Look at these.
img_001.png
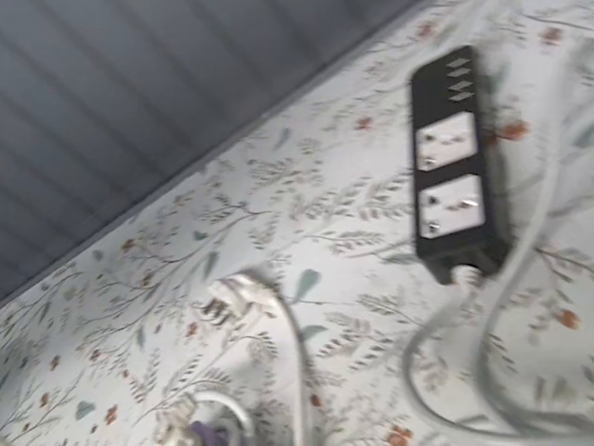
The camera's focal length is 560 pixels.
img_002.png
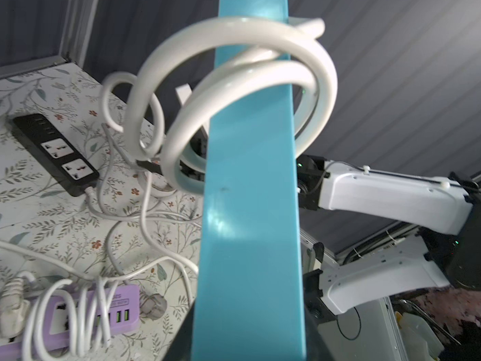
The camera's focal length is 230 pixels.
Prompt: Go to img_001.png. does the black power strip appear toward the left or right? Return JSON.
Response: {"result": "right"}

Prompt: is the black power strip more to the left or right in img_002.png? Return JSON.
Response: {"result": "left"}

